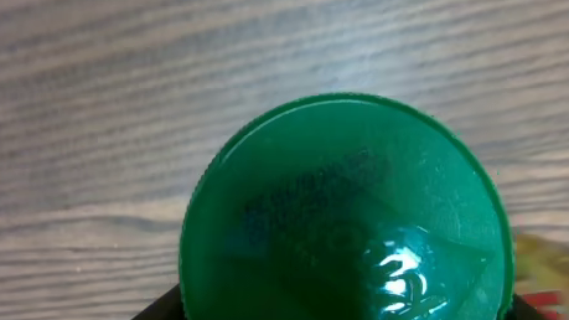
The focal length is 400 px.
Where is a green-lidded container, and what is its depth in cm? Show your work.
Location: (347, 263)
Edge pixels: (181, 238), (510, 238)
Size in the image = 510 - 181 = 329 px
Real size ≈ 6.7 cm
Depth = focal length * real size / size in the image = 400 * 6.7 / 329 = 8.1 cm
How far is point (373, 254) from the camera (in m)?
0.084
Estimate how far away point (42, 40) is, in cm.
19.3
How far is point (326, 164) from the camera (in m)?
0.086
